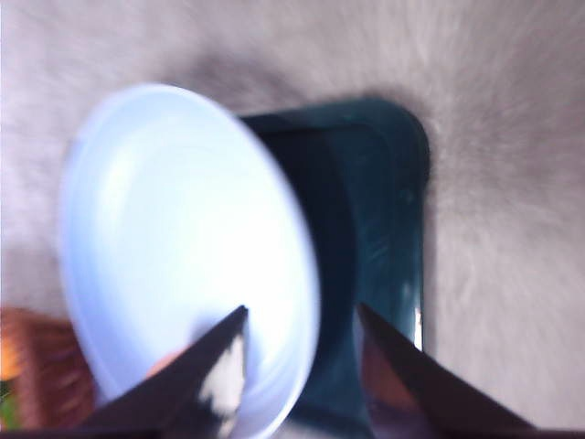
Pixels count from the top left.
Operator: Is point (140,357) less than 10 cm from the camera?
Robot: no
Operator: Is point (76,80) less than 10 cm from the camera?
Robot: no
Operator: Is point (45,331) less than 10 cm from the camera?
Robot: no
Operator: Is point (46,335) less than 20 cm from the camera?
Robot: no
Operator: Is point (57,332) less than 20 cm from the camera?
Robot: no
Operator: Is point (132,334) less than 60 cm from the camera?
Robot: yes
